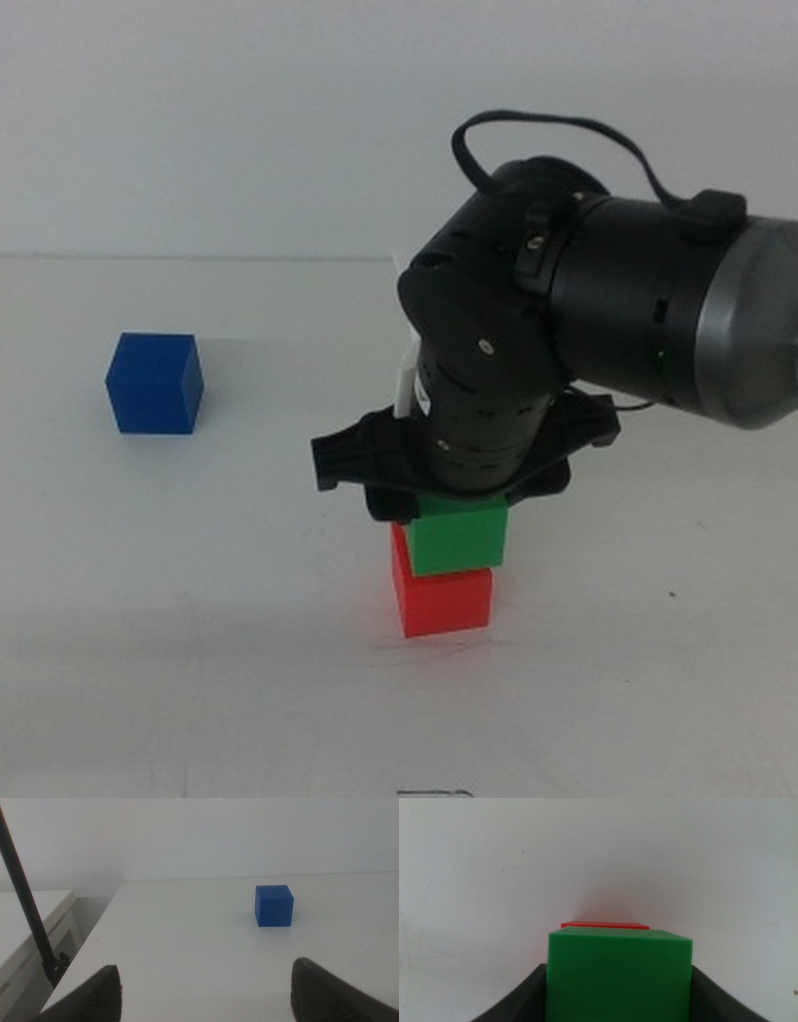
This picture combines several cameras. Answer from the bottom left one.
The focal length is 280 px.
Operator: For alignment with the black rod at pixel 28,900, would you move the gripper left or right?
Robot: left
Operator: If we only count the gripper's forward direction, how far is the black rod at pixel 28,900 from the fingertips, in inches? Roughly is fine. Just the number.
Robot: 12
